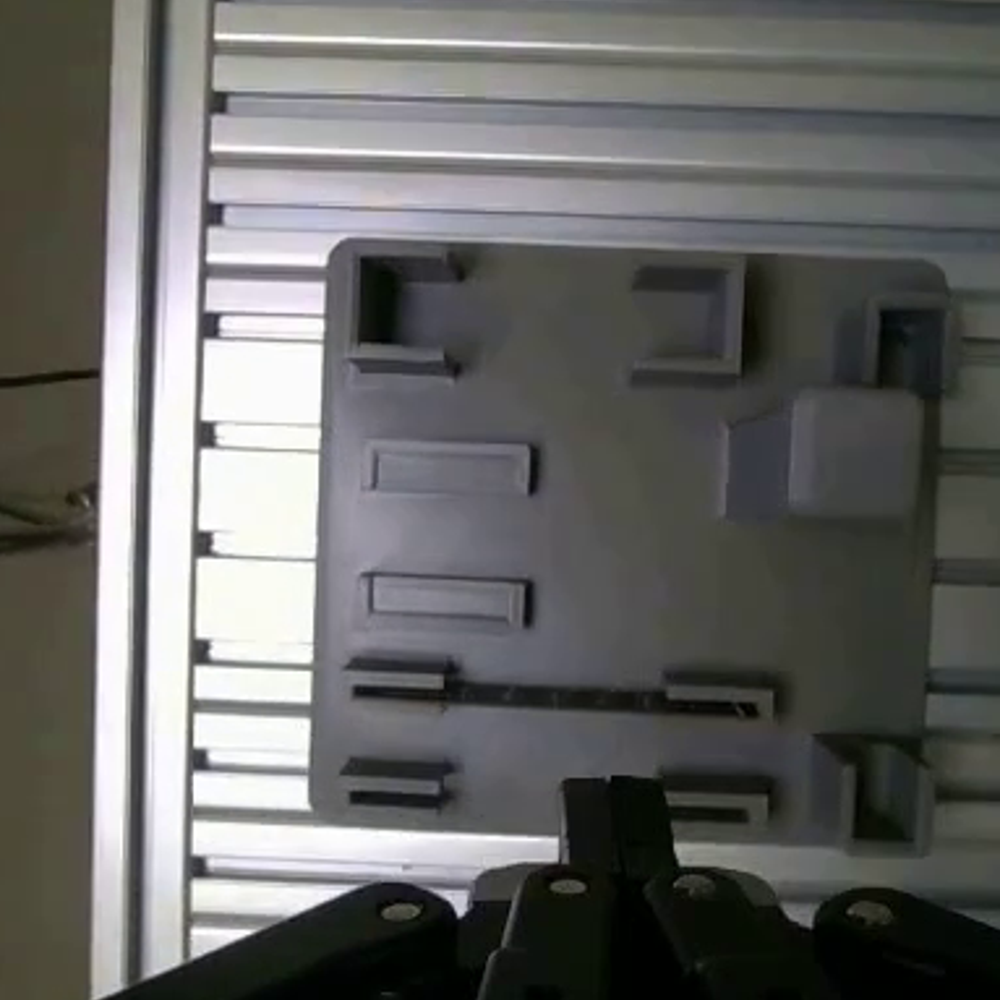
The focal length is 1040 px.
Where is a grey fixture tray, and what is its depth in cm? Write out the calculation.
Location: (627, 479)
Edges: (322, 530), (930, 556)
Size in pixels = sqrt((930 - 322)^2 + (556 - 530)^2) = 609 px
Real size ≈ 21.3 cm
Distance = focal length * real size / size in pixels = 1040 * 21.3 / 609 = 36.4 cm
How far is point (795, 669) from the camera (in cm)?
36.2
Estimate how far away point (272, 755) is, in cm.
37.5
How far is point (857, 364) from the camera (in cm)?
32.7
